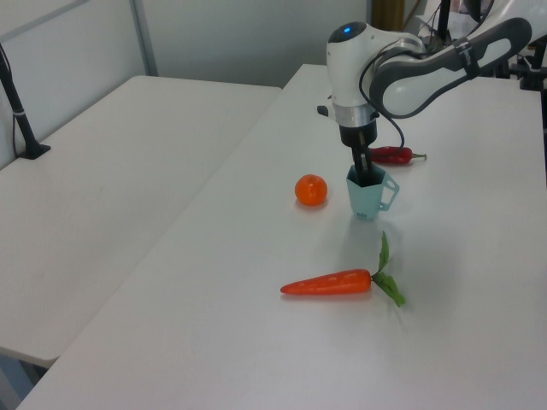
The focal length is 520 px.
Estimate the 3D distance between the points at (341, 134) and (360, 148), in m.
0.047
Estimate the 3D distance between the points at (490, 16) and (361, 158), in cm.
35.1
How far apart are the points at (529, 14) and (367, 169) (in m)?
0.391
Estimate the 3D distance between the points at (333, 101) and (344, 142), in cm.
9.4
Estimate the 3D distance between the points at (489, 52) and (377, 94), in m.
0.181
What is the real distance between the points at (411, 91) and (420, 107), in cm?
4.0
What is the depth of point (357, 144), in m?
1.038
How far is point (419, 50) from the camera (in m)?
0.899
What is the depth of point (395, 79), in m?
0.843
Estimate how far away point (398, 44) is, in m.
0.902
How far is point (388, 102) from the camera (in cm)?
86.1
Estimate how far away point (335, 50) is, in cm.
91.4
